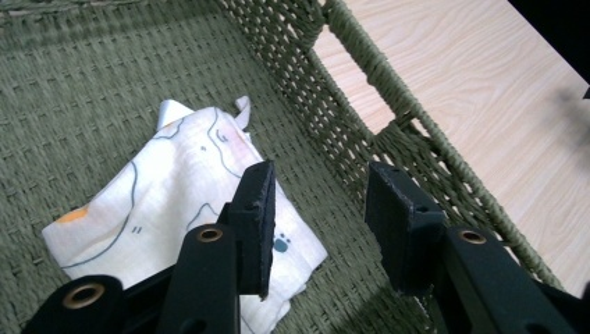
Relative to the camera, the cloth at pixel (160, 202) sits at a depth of 19.7 cm.
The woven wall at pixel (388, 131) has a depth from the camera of 19.0 cm.
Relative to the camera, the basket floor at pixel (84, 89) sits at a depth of 23.1 cm.
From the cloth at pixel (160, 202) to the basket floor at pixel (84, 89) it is 11.7 cm.
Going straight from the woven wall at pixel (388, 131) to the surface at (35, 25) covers 28.5 cm.
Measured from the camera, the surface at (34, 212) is 19.1 cm away.
